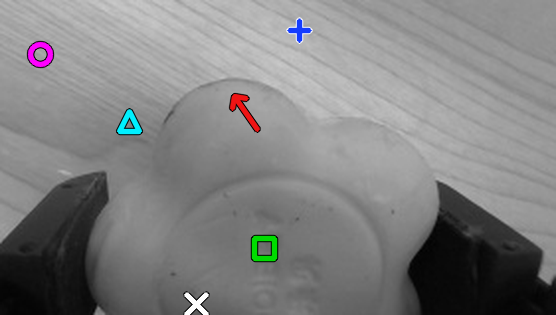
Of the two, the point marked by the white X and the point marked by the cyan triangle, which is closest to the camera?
The point marked by the white X

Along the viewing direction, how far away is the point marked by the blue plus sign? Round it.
12 cm

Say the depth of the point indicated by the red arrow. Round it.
7 cm

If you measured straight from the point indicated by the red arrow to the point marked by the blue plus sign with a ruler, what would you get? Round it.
6 cm

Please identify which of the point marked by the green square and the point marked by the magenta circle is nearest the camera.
The point marked by the green square

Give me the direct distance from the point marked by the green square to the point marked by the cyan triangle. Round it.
7 cm

